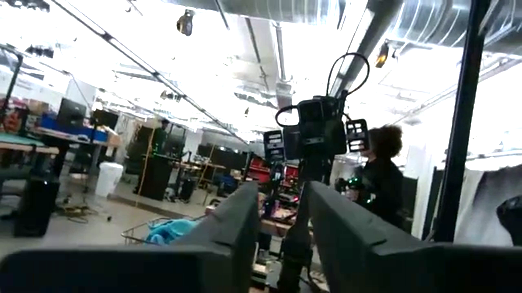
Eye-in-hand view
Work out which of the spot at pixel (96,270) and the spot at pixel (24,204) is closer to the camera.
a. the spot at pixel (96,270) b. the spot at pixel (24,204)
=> a
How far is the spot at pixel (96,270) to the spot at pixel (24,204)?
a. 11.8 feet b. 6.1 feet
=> a
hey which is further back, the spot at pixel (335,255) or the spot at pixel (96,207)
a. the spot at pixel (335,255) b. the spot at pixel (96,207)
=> b
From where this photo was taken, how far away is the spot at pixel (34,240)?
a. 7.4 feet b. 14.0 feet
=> a
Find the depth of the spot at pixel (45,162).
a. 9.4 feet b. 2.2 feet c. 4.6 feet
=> a
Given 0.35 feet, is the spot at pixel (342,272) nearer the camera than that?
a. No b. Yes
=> b
